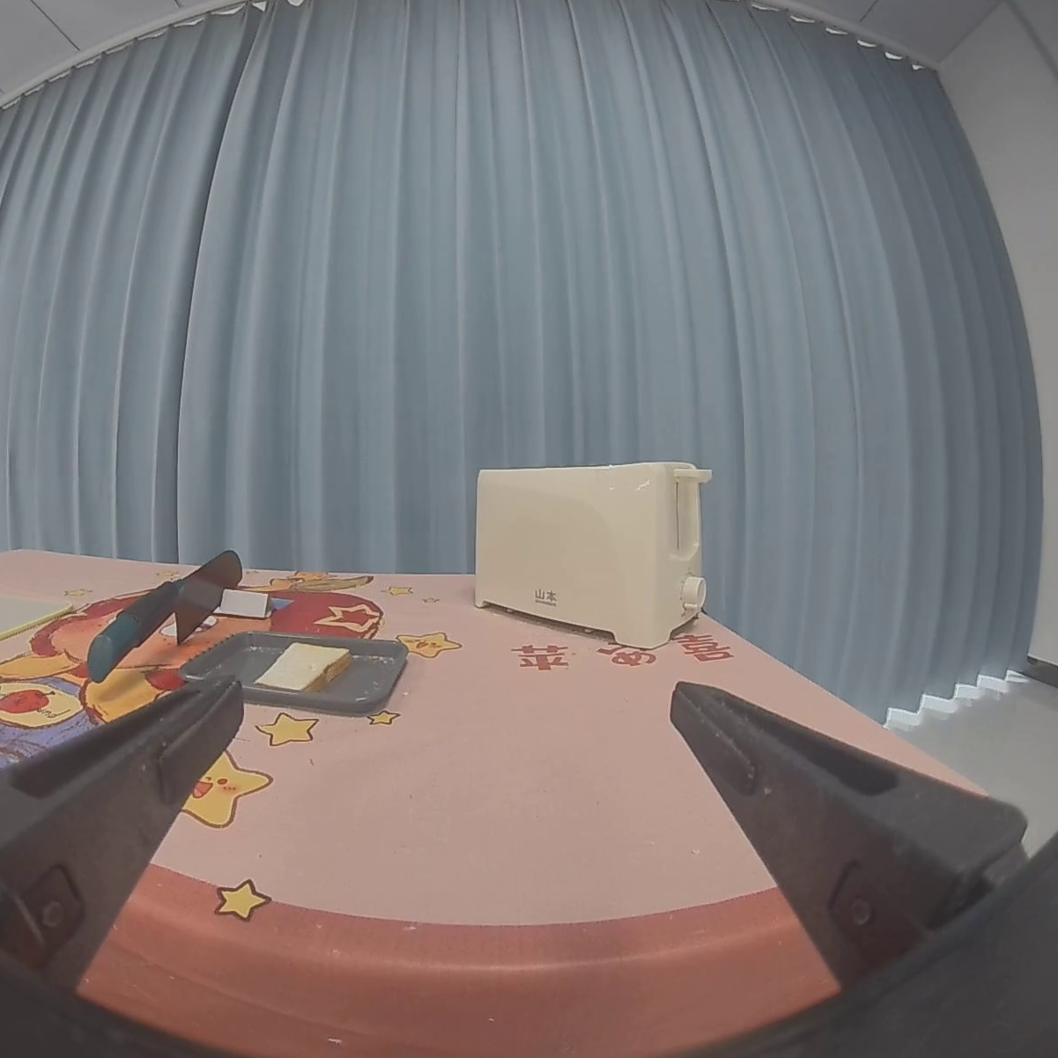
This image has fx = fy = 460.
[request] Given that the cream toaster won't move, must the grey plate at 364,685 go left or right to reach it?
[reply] Right.
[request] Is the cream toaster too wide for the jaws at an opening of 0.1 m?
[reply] Yep.
